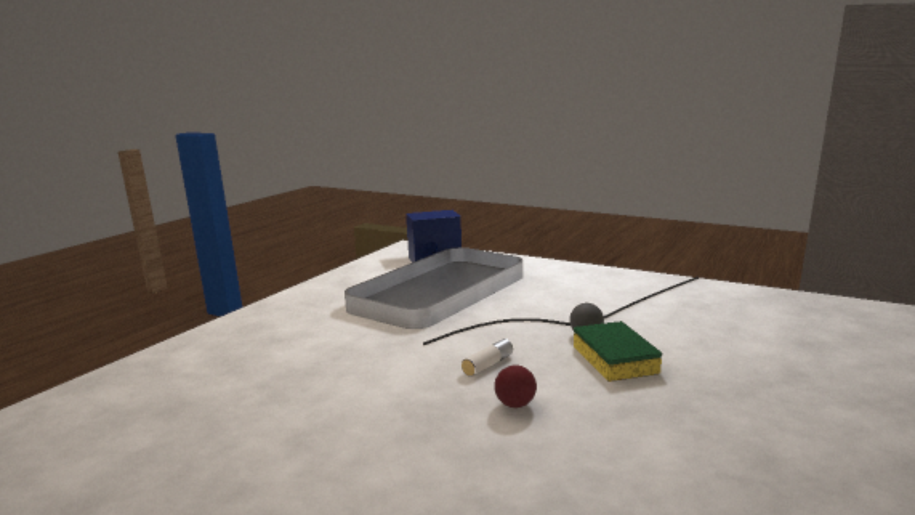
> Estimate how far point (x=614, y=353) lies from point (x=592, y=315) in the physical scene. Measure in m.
0.098 metres.
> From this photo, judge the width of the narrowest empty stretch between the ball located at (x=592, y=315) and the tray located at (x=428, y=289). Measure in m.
0.165 metres.
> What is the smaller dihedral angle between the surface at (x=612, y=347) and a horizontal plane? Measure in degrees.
0°.
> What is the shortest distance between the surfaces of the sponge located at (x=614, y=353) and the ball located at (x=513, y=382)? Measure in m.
0.092 metres.
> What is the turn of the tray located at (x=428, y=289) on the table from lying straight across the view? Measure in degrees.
54°.
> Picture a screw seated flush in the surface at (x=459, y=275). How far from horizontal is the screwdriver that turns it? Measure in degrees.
90°.
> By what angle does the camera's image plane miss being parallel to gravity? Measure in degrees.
16°.
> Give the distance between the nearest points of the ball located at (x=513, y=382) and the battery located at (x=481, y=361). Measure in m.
0.053 metres.
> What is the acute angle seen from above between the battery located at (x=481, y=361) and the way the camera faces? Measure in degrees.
42°.
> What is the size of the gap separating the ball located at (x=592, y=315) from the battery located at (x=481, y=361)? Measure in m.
0.092 metres.
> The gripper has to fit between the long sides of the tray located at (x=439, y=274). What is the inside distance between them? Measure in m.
0.138 metres.
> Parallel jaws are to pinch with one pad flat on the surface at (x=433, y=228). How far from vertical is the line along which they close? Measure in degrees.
90°.
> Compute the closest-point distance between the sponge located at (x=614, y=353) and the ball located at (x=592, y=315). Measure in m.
0.006 metres.
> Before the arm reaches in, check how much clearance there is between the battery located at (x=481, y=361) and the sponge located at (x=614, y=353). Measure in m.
0.078 metres.
